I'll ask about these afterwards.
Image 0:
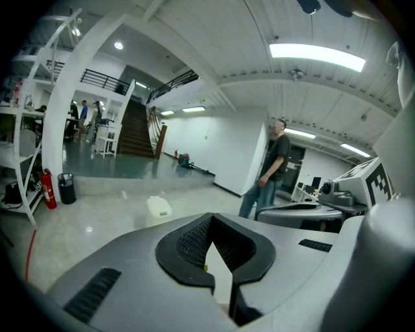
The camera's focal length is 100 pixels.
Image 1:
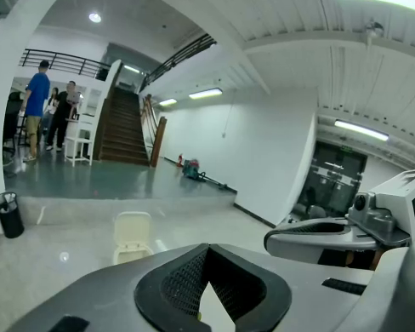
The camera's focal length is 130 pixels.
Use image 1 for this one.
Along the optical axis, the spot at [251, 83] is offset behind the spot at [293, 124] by 0.47 m.
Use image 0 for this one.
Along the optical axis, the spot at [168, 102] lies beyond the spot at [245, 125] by 0.96 m.
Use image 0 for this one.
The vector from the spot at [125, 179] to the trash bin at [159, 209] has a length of 0.98 m.
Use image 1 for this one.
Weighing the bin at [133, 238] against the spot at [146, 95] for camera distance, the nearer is the bin at [133, 238].
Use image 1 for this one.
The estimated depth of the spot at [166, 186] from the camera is 2.02 m.
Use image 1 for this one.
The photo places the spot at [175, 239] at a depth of 1.21 m.
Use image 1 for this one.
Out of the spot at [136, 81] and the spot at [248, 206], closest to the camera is the spot at [248, 206].
